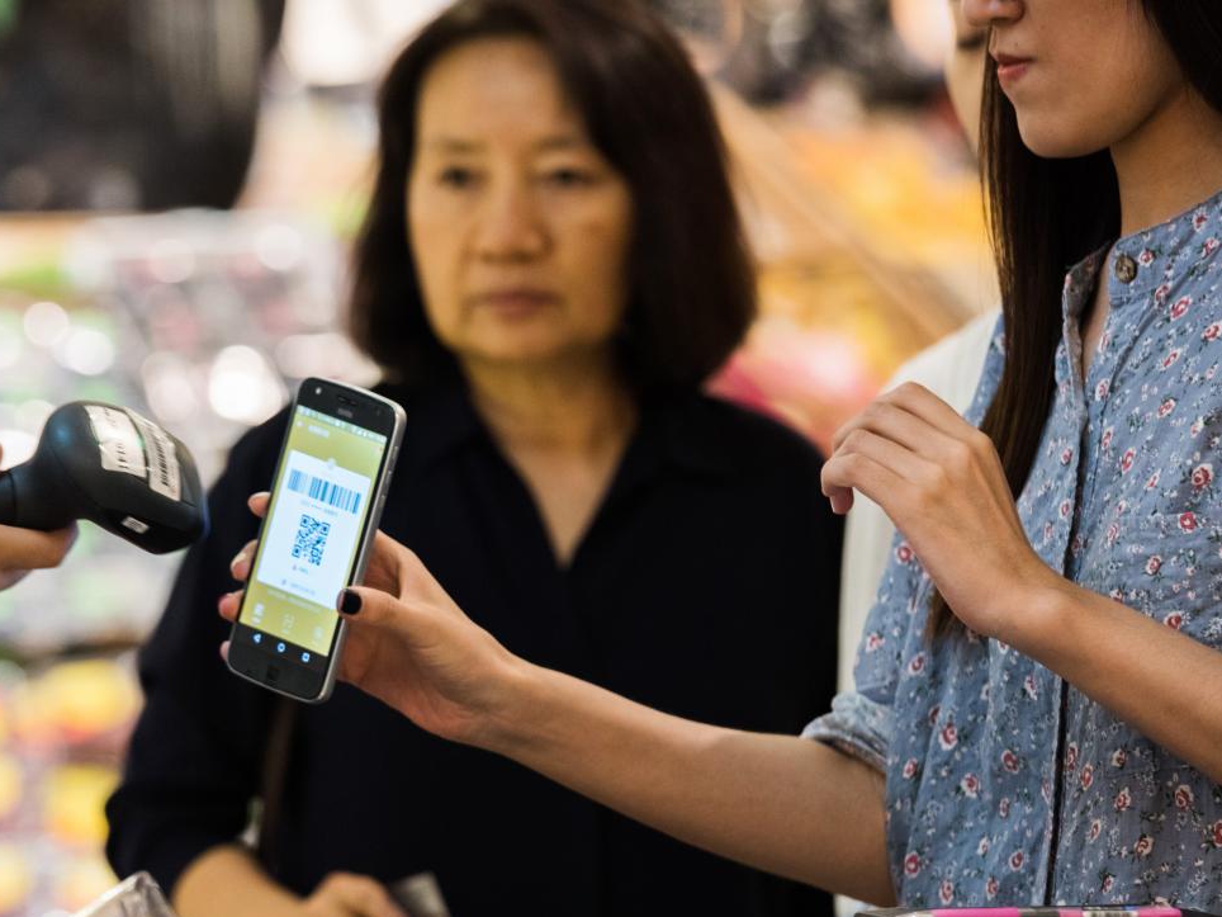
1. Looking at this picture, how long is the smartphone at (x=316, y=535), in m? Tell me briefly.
close to 0.15m
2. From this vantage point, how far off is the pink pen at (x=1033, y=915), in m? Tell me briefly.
1.39m from the camera.
